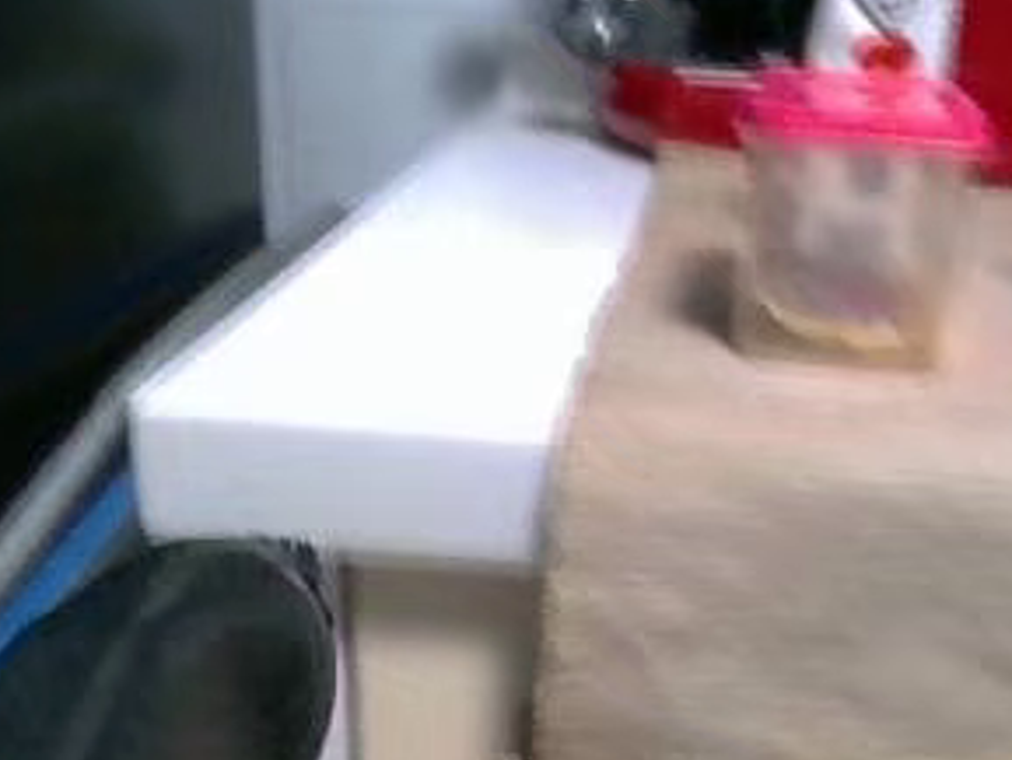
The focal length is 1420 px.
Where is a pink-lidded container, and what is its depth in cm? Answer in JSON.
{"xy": [859, 155], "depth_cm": 34.1}
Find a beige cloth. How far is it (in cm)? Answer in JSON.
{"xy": [849, 593], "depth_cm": 31.2}
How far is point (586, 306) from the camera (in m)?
0.410
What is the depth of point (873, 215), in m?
0.347
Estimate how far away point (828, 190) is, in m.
0.345
